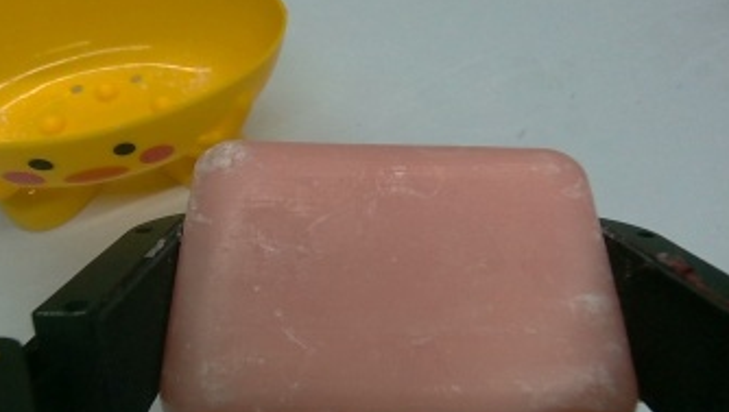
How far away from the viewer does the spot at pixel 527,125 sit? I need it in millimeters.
Approx. 208 millimeters.
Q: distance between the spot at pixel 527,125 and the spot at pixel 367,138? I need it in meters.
Approx. 0.070 meters.
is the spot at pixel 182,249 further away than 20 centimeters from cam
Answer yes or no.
No.
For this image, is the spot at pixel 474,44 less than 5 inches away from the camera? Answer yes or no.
No.
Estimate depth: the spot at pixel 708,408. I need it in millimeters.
Approx. 67 millimeters.
